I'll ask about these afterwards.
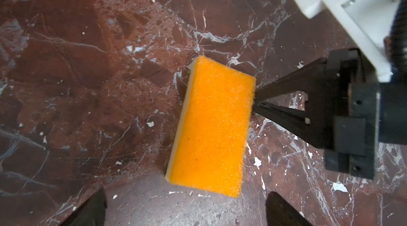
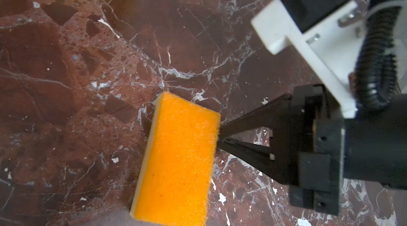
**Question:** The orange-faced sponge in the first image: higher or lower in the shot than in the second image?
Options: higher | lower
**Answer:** higher

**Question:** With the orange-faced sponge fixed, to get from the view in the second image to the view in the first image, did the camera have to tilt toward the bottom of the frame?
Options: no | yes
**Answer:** yes

